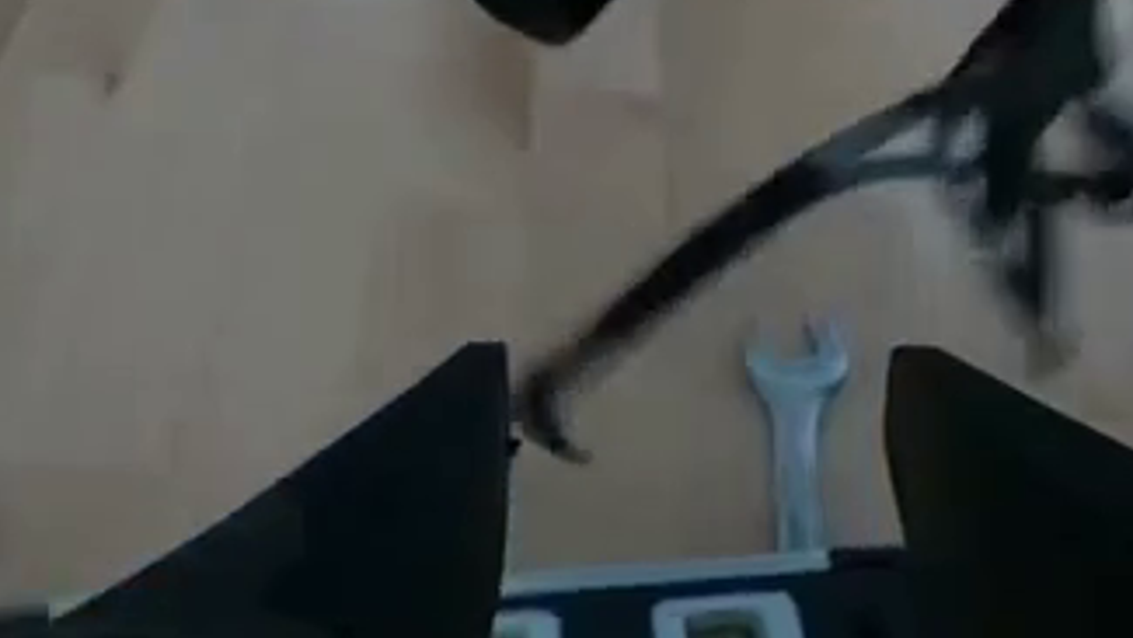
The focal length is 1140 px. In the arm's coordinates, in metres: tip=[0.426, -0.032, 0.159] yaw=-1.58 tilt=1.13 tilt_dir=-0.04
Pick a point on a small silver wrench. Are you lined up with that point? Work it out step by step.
Small silver wrench: at (793, 427)
Going straight down, the gripper lands: below the picture
Offset right in the picture ≈ 0.055 m
Offset up in the picture ≈ 0.100 m
Picture right, in the arm's axes = (cos(yaw), sin(yaw)) = (cos(-1.58), sin(-1.58)) = (-0.009, -1.000)
Picture up, in the arm's axes = (-sin(yaw), cos(yaw)) = (1.000, -0.009)
Move = offset right · picture right + offset up · picture up = 0.055 · (-0.009, -1.000) + 0.100 · (1.000, -0.009) = (0.100, -0.056) m
Goal = tip + move = (0.426, -0.032) + (0.100, -0.056) = (0.526, -0.088) m
Distance to move = √(0.100² + (-0.056)²) = 0.115 m
Lined up (within 0.02 m)? 0.115 ≥ 0.02, so no
